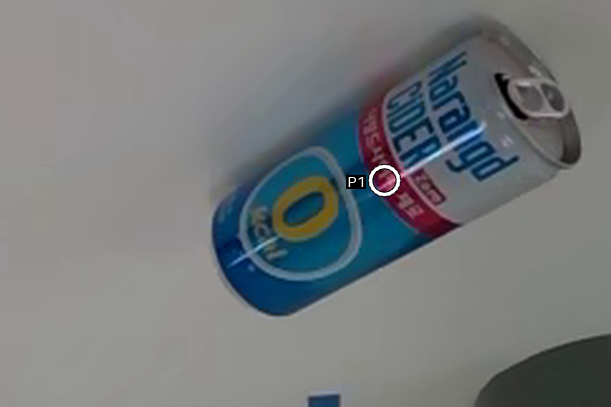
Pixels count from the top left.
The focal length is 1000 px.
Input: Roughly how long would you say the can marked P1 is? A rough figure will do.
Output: 136 millimeters
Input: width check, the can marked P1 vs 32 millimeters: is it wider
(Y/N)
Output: Y
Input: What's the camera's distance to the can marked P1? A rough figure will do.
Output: 327 millimeters
